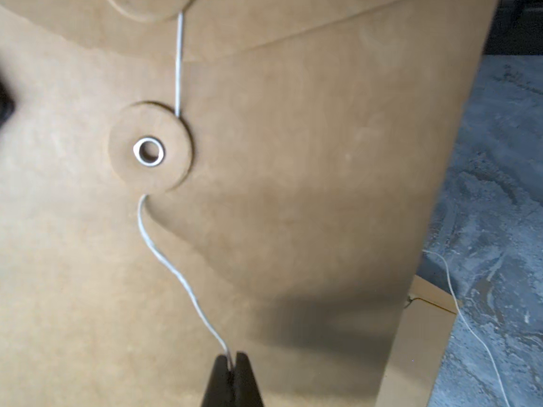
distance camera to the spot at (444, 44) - 9 centimeters
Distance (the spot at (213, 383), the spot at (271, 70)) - 8 centimeters
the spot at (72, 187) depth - 9 centimeters
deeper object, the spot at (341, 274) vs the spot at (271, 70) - the spot at (341, 274)
